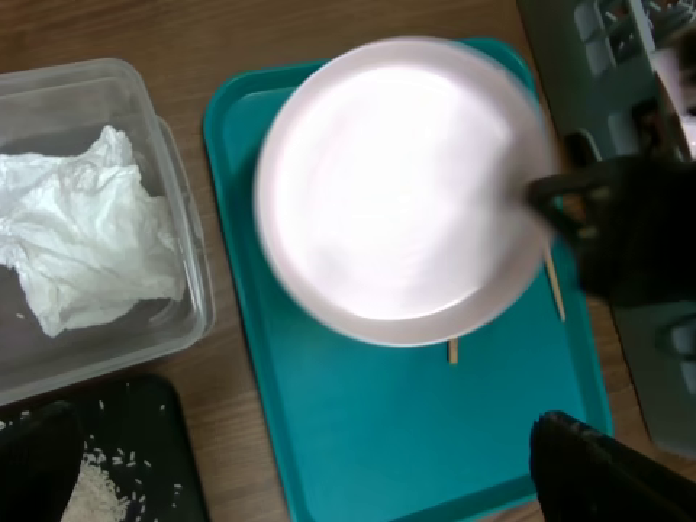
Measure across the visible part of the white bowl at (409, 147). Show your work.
Actual size ~ 17.5 cm
Edge pixels: (258, 175), (524, 203)
Size in the image = sqrt((524 - 258)**2 + (203 - 175)**2) = 267 px
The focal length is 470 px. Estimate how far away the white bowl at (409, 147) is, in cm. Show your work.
Depth = focal length * actual size / size in the image = 470 * 17.5 / 267 = 30.8 cm
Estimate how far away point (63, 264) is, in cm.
33.8
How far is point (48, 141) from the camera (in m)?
0.360
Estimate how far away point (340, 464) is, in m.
0.397
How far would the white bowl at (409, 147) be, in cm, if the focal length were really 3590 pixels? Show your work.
Depth = focal length * actual size / size in the image = 3590 * 17.5 / 267 = 235.3 cm
